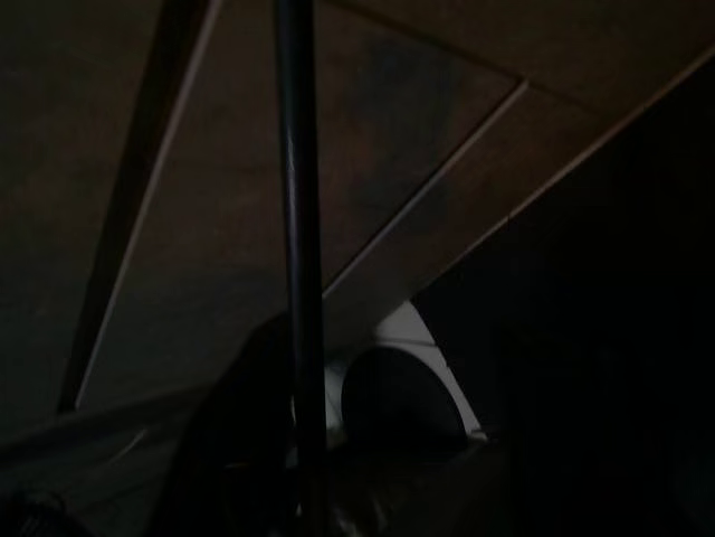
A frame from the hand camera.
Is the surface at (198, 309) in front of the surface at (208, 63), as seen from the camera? No.
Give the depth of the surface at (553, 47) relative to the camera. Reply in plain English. Around 0.328 m.
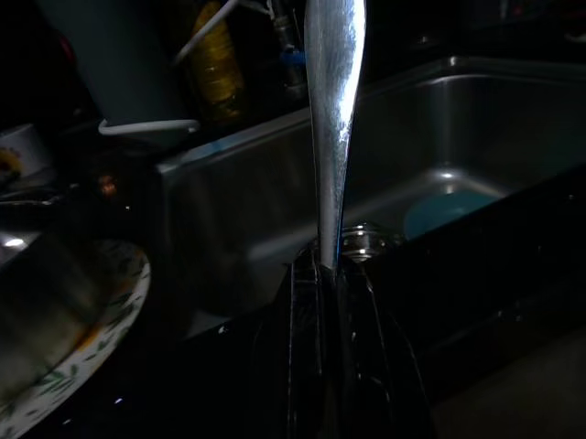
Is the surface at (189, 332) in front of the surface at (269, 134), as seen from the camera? Yes.
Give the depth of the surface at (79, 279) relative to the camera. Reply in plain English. Around 0.215 m.
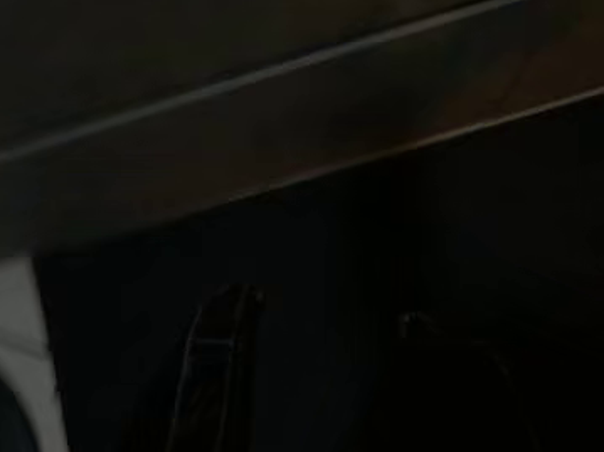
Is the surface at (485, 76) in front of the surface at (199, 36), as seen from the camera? No.
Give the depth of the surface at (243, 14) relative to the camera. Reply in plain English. Around 0.299 m.
